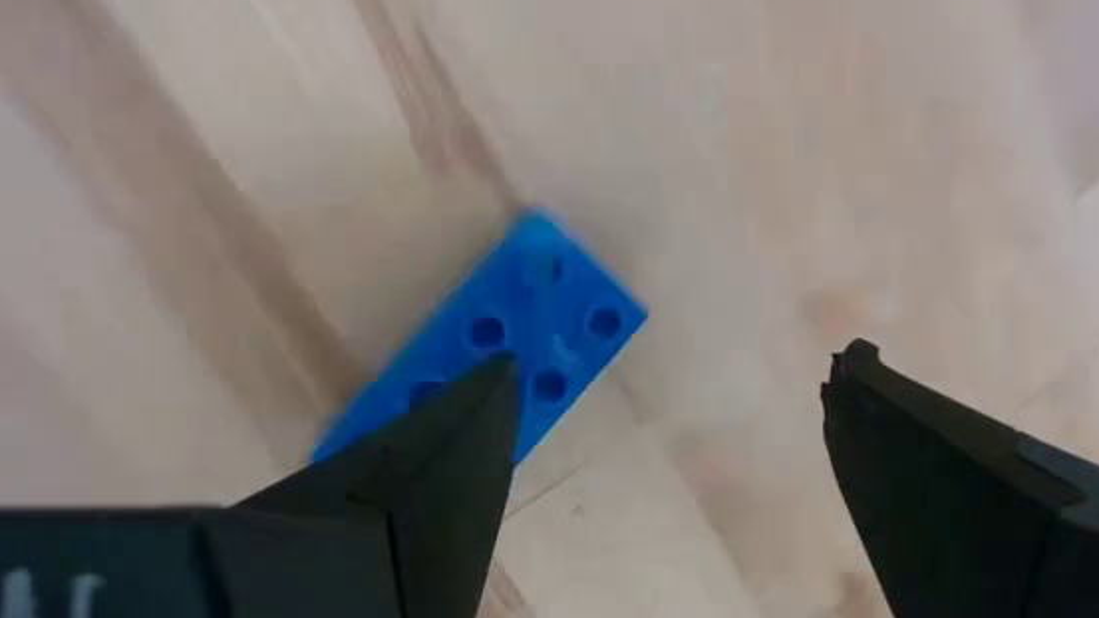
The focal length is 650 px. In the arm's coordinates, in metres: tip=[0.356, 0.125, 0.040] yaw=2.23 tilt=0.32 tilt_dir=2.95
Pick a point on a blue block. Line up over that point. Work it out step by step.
Blue block: pixel (541, 305)
Where the gripper would land: (611, 323)
Error right in the picture ≈ -0.020 m
Error up in the picture ≈ 0.012 m
Picture right, in the arm's axes = (cos(yaw), sin(yaw)) = (cos(2.23), sin(2.23)) = (-0.612, 0.790)
Picture up, in the arm's axes = (-sin(yaw), cos(yaw)) = (-0.790, -0.612)
Move = error right · picture right + error up · picture up = -0.020 · (-0.612, 0.790) + 0.012 · (-0.790, -0.612) = (0.003, -0.023) m
Target = tip + move = (0.356, 0.125) + (0.003, -0.023) = (0.359, 0.102) m
Distance to move = √(0.003² + (-0.023)²) = 0.023 m
Lined up to begin with (within 0.02 m)? 0.023 ≥ 0.02, so no
